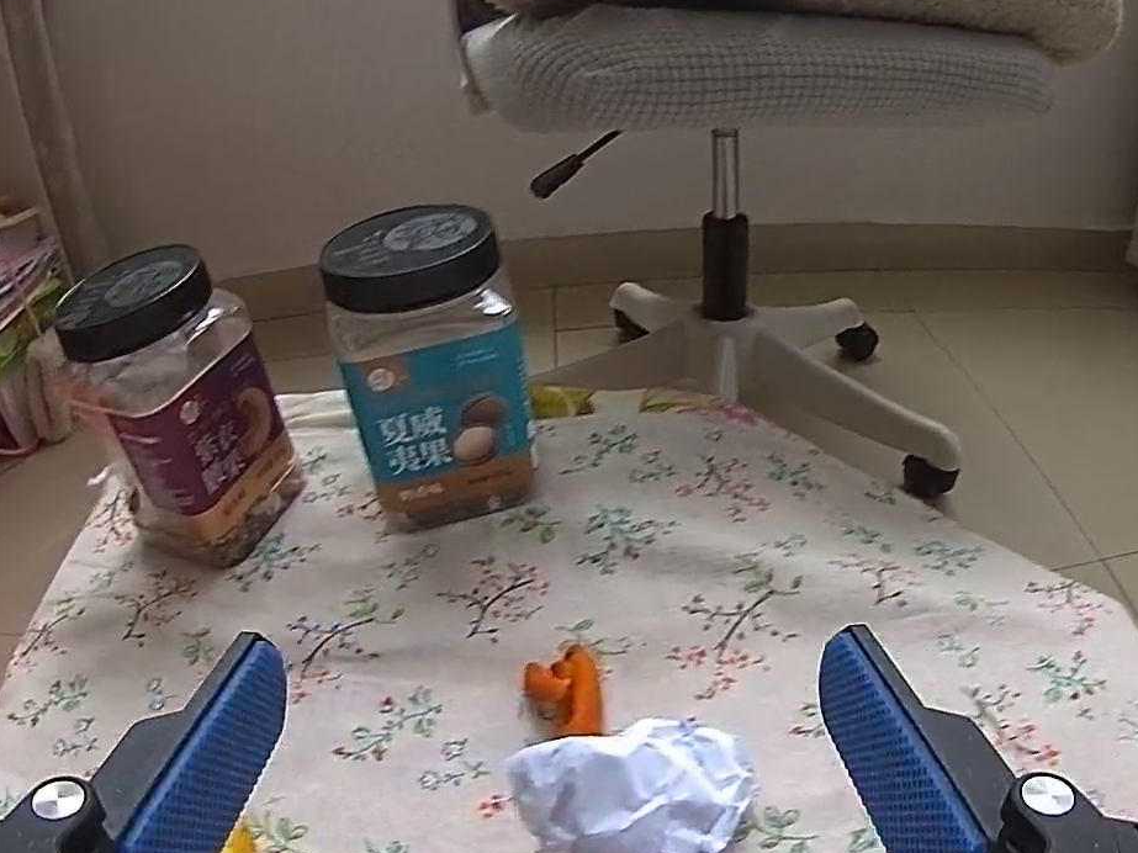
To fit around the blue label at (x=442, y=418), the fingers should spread 89 millimetres.
